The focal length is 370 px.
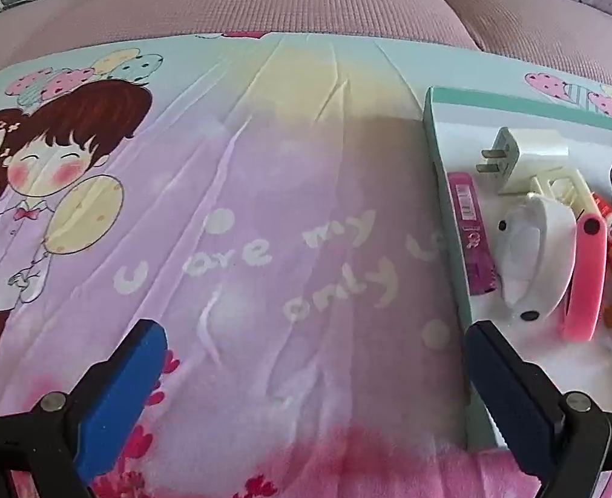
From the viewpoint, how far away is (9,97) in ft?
0.972

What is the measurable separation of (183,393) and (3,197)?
8.76 inches

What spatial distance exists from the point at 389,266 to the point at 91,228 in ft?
0.600

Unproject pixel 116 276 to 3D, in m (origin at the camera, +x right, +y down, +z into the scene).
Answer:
(-0.106, 0.017, 0.190)

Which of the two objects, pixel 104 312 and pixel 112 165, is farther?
pixel 112 165

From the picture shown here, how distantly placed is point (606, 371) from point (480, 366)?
125 mm

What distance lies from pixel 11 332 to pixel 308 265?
18.3 cm

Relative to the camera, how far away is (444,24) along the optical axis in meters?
0.408

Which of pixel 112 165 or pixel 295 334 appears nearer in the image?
pixel 295 334

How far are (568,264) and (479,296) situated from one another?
5.4cm

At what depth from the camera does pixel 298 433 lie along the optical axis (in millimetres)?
147

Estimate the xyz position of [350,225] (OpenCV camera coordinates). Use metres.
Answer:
(0.025, -0.013, 0.208)

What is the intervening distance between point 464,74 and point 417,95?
0.241 feet

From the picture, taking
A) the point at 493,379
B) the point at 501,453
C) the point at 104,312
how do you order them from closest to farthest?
the point at 493,379 < the point at 501,453 < the point at 104,312

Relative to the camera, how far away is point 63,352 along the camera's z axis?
16.2 cm

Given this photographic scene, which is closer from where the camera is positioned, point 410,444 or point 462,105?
point 410,444

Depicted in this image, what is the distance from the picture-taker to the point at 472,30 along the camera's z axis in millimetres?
451

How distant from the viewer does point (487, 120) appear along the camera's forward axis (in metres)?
0.245

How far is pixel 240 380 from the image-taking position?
0.530ft

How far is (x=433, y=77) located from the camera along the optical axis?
0.292 meters

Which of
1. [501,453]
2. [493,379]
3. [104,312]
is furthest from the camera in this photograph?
[104,312]

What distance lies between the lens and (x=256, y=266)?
195 mm

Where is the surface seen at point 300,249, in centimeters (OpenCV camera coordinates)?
(-0.3, 0.0, 20.1)
